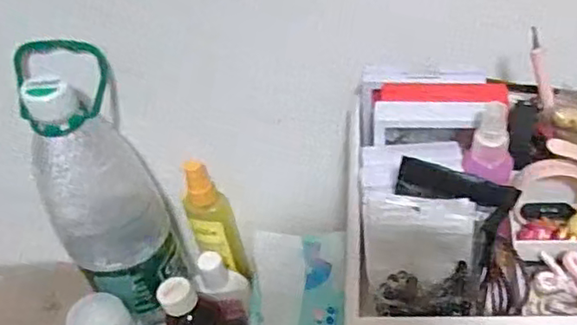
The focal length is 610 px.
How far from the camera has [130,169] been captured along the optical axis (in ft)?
1.769

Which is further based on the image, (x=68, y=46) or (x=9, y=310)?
(x=9, y=310)

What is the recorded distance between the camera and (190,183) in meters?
0.568

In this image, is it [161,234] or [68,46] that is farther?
[161,234]

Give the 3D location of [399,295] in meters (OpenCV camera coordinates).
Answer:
(0.070, 0.084, 0.372)

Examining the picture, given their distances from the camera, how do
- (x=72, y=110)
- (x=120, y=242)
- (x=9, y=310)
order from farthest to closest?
(x=9, y=310), (x=120, y=242), (x=72, y=110)

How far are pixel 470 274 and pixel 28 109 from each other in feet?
1.095

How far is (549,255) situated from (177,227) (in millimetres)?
372

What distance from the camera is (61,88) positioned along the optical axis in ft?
1.567

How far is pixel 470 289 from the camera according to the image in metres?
0.371

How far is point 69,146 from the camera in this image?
19.34 inches

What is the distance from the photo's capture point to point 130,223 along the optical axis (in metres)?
0.539

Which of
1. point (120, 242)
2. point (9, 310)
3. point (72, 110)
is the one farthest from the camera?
point (9, 310)

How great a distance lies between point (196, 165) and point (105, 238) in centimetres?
9.7

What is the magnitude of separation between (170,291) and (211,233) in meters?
0.069

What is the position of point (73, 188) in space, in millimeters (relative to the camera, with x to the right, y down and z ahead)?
(-161, 23, 501)

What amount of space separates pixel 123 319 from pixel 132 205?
102 millimetres

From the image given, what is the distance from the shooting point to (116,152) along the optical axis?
0.518 metres

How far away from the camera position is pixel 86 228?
0.523 m

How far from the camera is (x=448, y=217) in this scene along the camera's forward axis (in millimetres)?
358

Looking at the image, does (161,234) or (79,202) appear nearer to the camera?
(79,202)

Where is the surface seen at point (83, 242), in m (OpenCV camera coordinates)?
(-0.165, 0.068, 0.531)

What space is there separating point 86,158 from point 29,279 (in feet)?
0.750
